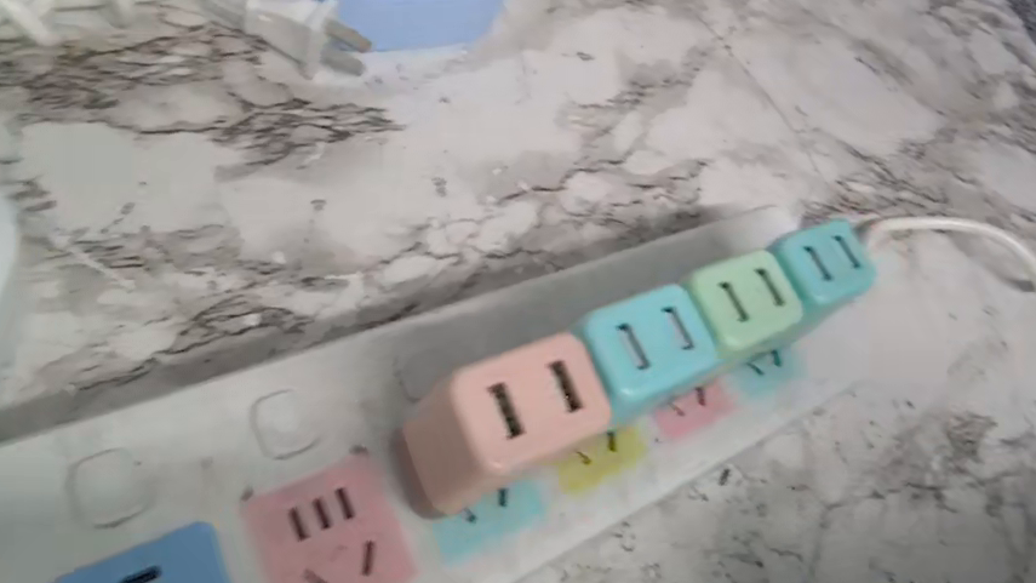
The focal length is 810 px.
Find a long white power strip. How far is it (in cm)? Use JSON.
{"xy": [200, 537], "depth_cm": 18.6}
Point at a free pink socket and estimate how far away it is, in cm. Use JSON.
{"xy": [321, 527], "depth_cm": 20.0}
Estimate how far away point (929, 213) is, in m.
0.442
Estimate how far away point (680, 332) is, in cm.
22.5
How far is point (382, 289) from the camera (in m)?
0.273
